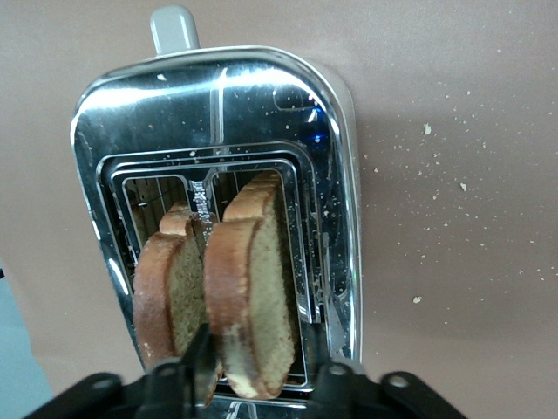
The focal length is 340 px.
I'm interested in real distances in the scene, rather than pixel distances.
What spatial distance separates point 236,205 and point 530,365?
0.41 metres

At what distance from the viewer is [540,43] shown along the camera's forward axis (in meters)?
0.27

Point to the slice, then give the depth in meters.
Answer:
(261, 288), 0.150 meters

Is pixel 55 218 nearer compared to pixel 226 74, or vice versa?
pixel 226 74

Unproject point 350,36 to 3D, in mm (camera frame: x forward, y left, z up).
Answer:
(293, -60, 154)

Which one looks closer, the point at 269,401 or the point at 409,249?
the point at 269,401

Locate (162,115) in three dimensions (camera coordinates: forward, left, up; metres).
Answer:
(0.160, 0.057, 0.046)

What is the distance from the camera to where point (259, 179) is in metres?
0.18

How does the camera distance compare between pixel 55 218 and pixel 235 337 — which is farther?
pixel 55 218

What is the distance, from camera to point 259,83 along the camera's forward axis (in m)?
0.15

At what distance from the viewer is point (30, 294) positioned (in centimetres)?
50.2

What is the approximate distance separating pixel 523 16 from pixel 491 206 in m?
0.16

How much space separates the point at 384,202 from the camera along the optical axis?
0.34 m

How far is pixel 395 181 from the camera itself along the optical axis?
1.088 feet

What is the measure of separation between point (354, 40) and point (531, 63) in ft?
0.48

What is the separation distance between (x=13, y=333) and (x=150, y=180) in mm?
543

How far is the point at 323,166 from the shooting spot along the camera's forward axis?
0.15 meters

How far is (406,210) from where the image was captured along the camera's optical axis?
0.34 metres

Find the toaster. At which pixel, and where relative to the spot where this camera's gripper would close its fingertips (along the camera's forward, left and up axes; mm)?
(218, 105), offset (-11, 18, 111)
